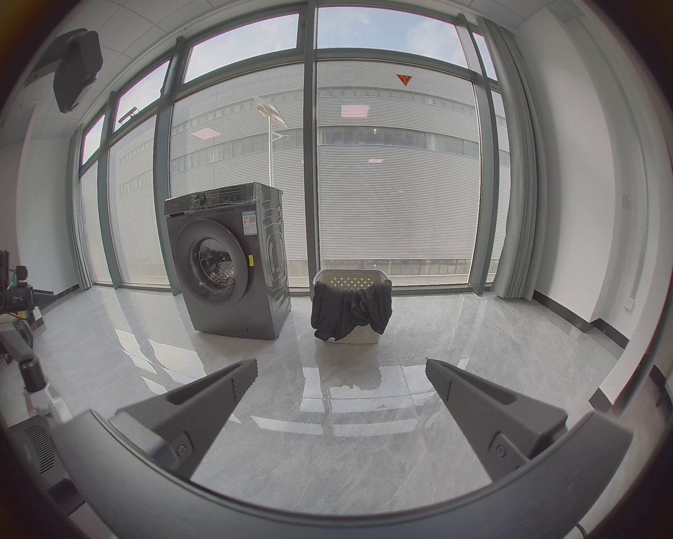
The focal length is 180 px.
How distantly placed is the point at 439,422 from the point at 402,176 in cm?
150.7

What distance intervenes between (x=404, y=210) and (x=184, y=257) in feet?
4.95

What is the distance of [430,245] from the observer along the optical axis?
144.4 cm

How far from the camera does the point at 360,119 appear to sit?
1125 millimetres

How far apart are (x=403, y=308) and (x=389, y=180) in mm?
981

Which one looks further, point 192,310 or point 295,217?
point 295,217

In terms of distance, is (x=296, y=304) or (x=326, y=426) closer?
(x=326, y=426)

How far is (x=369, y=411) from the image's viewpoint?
574mm

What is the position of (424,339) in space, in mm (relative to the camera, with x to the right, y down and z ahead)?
(502, 400, 947)

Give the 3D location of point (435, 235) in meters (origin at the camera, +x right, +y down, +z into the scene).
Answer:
(0.833, -0.289, 1.416)

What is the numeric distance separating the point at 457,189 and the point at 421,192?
349mm

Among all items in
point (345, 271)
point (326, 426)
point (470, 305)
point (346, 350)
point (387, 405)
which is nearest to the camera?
point (326, 426)

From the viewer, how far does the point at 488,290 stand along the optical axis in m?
1.48

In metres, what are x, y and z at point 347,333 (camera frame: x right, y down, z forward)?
(0.051, 0.312, 0.859)

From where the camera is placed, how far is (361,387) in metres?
0.68

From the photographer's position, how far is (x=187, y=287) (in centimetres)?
83.8

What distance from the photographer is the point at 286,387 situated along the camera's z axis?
682 mm

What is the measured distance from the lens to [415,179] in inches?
50.23

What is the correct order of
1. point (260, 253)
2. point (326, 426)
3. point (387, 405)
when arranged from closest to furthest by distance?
point (326, 426)
point (387, 405)
point (260, 253)

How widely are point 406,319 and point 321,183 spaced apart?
3.814ft

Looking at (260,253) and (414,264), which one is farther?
(414,264)

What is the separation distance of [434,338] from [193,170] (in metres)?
2.28

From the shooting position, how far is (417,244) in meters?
1.44
